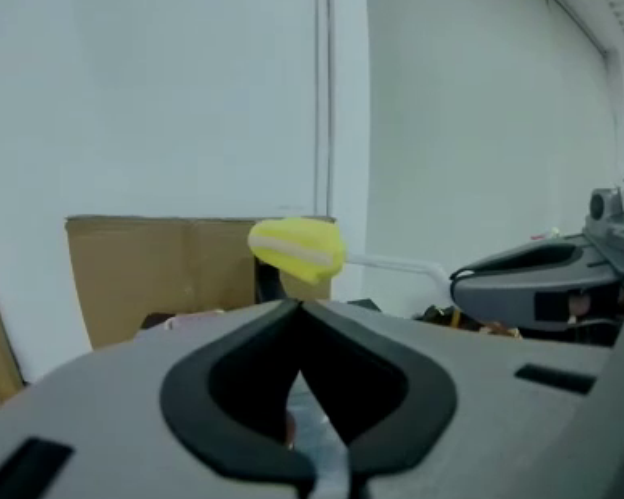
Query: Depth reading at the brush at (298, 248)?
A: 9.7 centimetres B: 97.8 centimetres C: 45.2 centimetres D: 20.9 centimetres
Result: D
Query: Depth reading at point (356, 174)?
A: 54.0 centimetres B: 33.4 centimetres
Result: A
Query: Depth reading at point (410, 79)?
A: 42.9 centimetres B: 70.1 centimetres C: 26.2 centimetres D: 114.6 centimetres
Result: B
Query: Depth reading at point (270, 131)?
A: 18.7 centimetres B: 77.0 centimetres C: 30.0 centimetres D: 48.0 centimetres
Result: D
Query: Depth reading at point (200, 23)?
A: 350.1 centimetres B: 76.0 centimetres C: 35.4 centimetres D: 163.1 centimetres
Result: C
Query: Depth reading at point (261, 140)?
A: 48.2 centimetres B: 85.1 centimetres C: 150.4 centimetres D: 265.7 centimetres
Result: A
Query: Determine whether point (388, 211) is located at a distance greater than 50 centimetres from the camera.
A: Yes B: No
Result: A
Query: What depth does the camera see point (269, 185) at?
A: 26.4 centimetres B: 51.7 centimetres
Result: B
